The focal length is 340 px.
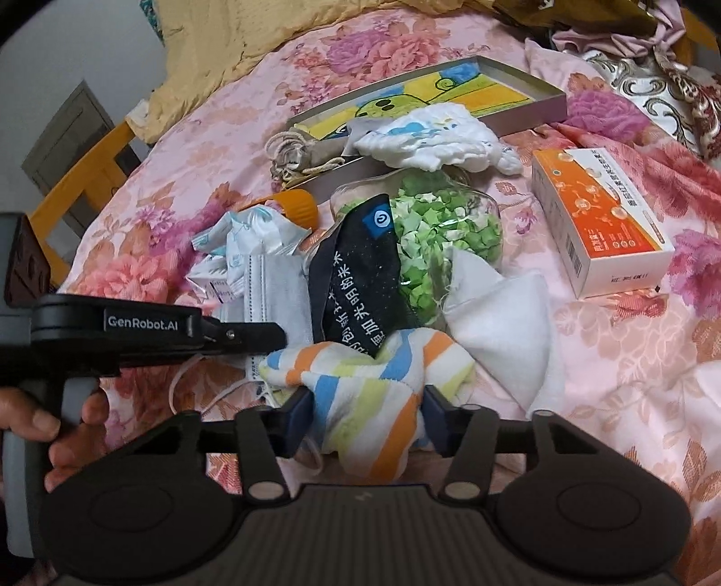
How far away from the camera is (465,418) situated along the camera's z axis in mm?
95

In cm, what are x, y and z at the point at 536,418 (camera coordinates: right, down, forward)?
(4.9, 3.0, 8.3)

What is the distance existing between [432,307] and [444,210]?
77 mm

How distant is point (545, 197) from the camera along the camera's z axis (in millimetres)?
235

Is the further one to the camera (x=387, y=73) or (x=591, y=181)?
(x=387, y=73)

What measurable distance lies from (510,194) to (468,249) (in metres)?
0.100

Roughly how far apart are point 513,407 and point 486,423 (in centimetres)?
9.2

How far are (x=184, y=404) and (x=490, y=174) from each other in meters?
0.323

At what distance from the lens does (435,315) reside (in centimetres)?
20.0

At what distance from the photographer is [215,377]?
0.753ft

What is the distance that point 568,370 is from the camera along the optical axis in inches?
6.71

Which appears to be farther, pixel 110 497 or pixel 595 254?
pixel 595 254

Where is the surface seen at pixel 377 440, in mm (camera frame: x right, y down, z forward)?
(5, 49, 123)

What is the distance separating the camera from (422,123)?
0.278m

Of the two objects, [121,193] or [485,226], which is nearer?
[485,226]

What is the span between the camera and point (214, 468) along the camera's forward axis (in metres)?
0.177

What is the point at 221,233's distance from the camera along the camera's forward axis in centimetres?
25.2

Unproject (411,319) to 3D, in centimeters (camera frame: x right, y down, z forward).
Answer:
(2.7, 0.4, 19.2)

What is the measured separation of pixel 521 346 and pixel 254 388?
16.9cm

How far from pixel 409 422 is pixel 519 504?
75 mm

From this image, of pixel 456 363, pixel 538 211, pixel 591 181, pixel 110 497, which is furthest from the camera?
pixel 538 211

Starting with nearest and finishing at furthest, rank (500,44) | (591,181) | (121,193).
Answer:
(591,181)
(121,193)
(500,44)

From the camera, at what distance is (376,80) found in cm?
50.8
